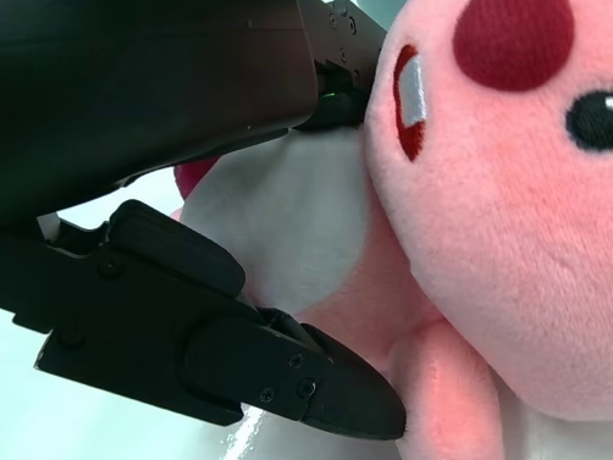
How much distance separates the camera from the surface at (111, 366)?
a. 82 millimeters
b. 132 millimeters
a
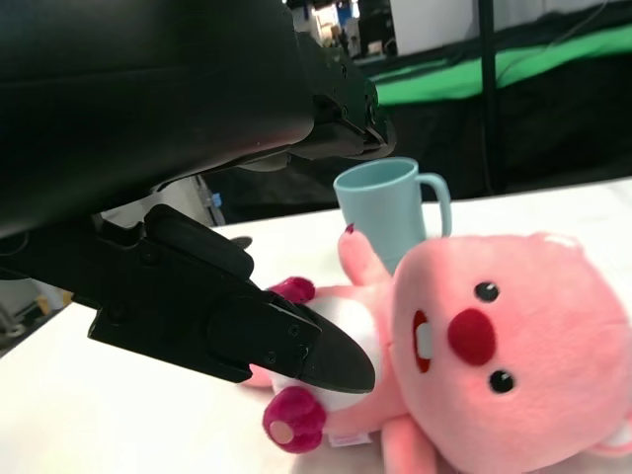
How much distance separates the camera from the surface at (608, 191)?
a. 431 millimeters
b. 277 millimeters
a
